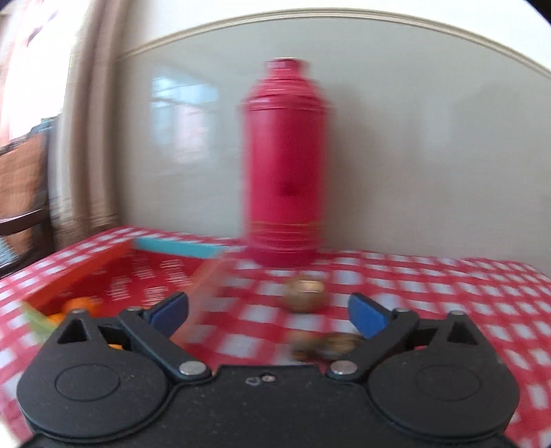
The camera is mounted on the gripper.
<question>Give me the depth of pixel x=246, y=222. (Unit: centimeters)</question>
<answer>45.9 centimeters</answer>
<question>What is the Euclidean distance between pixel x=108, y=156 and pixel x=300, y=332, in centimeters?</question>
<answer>70.0 centimeters</answer>
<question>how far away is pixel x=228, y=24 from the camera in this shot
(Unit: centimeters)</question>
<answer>47.1 centimeters</answer>
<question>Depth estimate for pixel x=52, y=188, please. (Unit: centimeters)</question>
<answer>54.8 centimeters</answer>
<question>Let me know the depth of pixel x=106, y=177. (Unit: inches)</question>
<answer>24.3 inches</answer>
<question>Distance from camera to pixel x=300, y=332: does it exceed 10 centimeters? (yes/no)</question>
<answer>Yes</answer>
